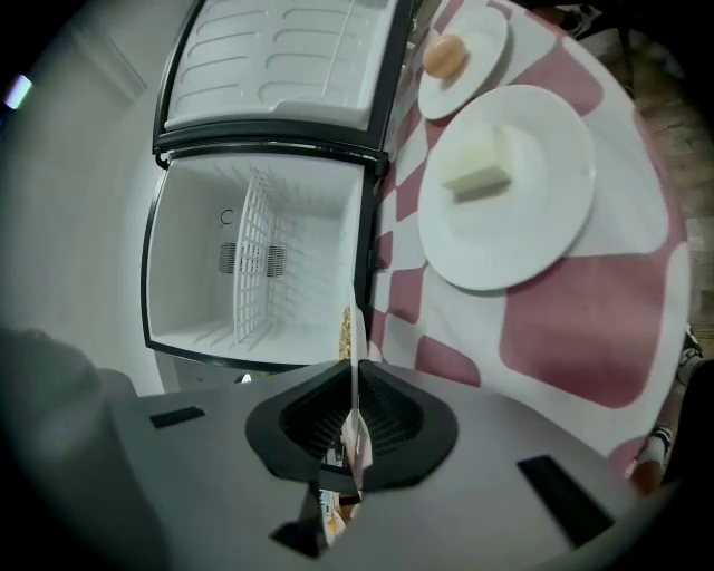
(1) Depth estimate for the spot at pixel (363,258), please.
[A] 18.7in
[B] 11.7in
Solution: [B] 11.7in
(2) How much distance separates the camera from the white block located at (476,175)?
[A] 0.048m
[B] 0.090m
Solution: [B] 0.090m
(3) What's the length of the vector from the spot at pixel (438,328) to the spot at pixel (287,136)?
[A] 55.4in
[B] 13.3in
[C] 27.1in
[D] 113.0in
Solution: [B] 13.3in
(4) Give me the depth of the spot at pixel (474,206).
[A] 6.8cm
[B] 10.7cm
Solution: [B] 10.7cm
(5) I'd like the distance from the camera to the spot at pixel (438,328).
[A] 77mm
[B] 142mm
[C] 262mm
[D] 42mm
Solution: [B] 142mm
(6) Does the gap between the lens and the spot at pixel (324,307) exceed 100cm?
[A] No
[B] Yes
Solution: [A] No
